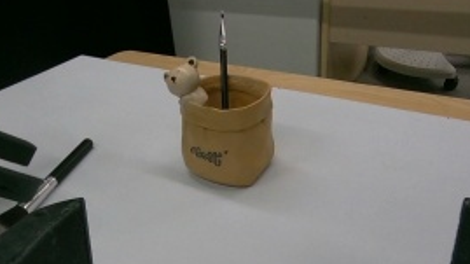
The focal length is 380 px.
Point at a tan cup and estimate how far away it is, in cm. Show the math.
Pixel: (226, 135)
Edge pixels: (182, 131), (271, 131)
Size in the image = 271 - 182 = 89 px
True size ≈ 7.6 cm
Distance from the camera = focal length × true size / size in the image = 380 × 7.6 / 89 = 32.4 cm
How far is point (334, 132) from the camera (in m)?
0.40
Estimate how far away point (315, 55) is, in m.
1.53
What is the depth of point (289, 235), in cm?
28.5
